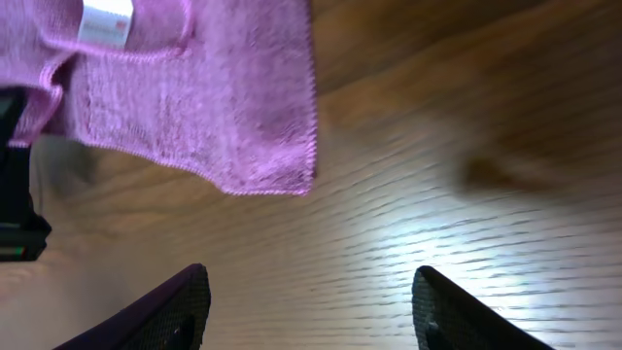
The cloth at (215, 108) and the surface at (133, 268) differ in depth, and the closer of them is the cloth at (215, 108).
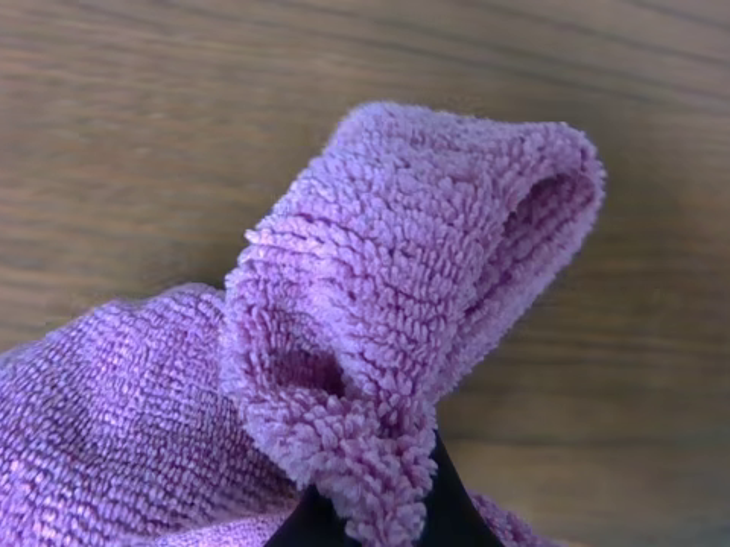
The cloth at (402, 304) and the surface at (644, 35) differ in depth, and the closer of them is the cloth at (402, 304).
